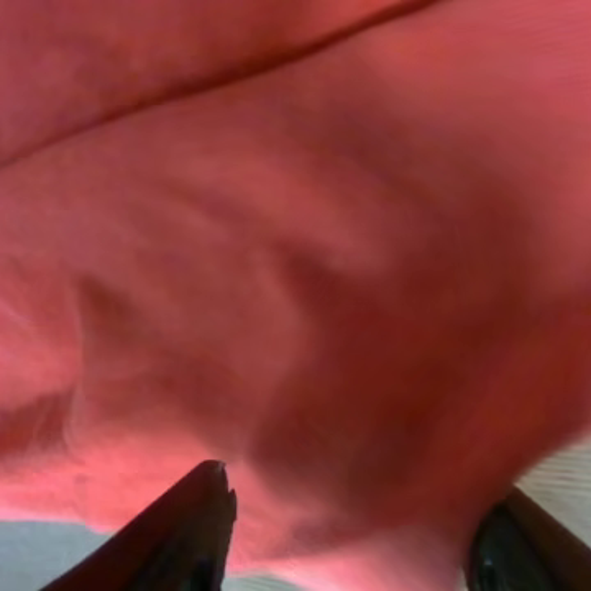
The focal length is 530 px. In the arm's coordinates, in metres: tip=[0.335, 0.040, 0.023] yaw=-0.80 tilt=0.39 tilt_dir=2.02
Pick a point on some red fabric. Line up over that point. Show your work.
Red fabric: pixel (332, 243)
Spot straight below the gripper: (391, 411)
Offset right in the image ≈ -0.015 m
Offset up in the image ≈ 0.038 m
Image right, in the arm's axes = (cos(yaw), sin(yaw)) = (cos(-0.80), sin(-0.80)) = (0.697, -0.717)
Image up, in the arm's axes = (-sin(yaw), cos(yaw)) = (0.717, 0.697)
Move = offset right · image right + offset up · image up = -0.015 · (0.697, -0.717) + 0.038 · (0.717, 0.697) = (0.017, 0.037) m
Target = tip + move = (0.335, 0.040) + (0.017, 0.037) = (0.352, 0.077) m
Length of the move = √(0.017² + 0.037²) = 0.041 m
Lined up to begin with (within 0.02 m)? 0.041 ≥ 0.02, so no
